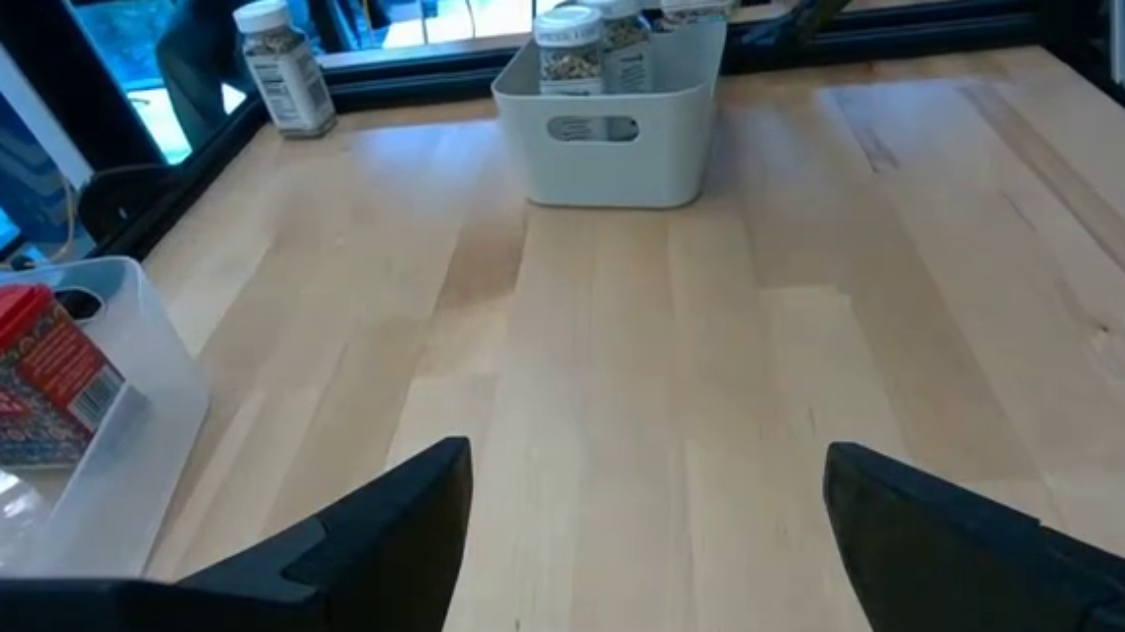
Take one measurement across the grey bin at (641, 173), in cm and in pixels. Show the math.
Physical size: about 13.1 cm
Opposite edges: (499, 115), (713, 115)
Size in pixels = 713 - 499 = 214 px
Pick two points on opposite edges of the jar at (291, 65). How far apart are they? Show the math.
Physical size: about 5.3 cm
Opposite edges: (256, 81), (312, 57)
Size in pixels = sqrt((312 - 256)^2 + (81 - 57)^2) = 61 px
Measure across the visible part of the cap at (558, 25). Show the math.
Physical size: about 4.1 cm
Opposite edges: (535, 25), (601, 25)
Size in pixels = 601 - 535 = 66 px
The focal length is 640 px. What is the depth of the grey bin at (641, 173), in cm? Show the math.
Depth = focal length * physical size / size in pixels = 640 * 13.1 / 214 = 39.2 cm
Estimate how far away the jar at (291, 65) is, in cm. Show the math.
Depth = focal length * physical size / size in pixels = 640 * 5.3 / 61 = 55.6 cm
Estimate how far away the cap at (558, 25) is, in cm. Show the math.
Depth = focal length * physical size / size in pixels = 640 * 4.1 / 66 = 39.8 cm
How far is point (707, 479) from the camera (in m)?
0.27
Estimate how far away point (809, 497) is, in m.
0.26
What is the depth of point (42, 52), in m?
1.04
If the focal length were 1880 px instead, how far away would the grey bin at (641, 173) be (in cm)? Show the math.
Depth = focal length * physical size / size in pixels = 1880 * 13.1 / 214 = 115.1 cm
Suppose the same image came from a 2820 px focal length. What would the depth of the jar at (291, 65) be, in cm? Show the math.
Depth = focal length * physical size / size in pixels = 2820 * 5.3 / 61 = 245.0 cm
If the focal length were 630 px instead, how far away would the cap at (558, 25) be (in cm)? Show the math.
Depth = focal length * physical size / size in pixels = 630 * 4.1 / 66 = 39.1 cm
